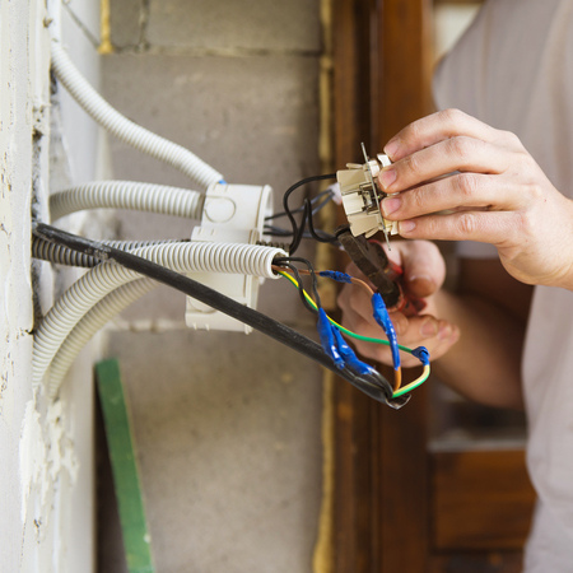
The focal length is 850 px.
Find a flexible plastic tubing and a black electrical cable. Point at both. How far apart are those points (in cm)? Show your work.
Flexible plastic tubing: at (124, 275), depth ≈ 61.0 cm
Black electrical cable: at (227, 307), depth ≈ 57.0 cm
Gap across the image ≈ 8.0 cm
Depth gap = 61.0 - 57.0 = 4.0 cm
Straight-line distance = √(gap across the image² + depth gap²) = √(8.0² + 4.0²) = 8.9 cm
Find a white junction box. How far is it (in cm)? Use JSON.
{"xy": [229, 228], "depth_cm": 63.4}
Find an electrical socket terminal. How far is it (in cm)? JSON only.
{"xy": [364, 196], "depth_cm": 57.6}
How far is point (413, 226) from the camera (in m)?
0.579
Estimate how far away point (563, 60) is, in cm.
79.9
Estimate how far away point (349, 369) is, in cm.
52.0
